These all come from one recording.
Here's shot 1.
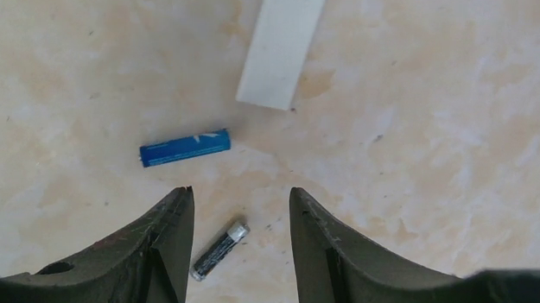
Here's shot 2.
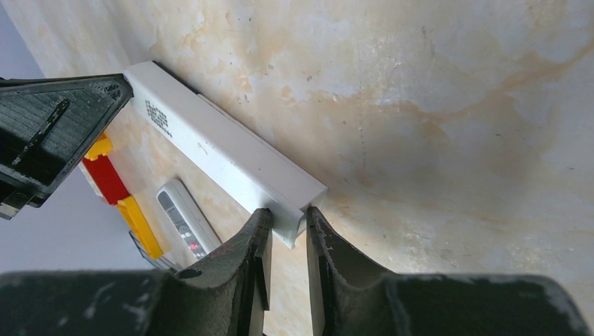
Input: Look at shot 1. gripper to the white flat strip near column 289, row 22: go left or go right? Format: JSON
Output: {"value": "right"}
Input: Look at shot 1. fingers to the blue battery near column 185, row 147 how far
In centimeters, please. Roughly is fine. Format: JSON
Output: {"value_cm": 5}
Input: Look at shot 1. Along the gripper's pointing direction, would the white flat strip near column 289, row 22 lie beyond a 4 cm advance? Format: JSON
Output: {"value": true}
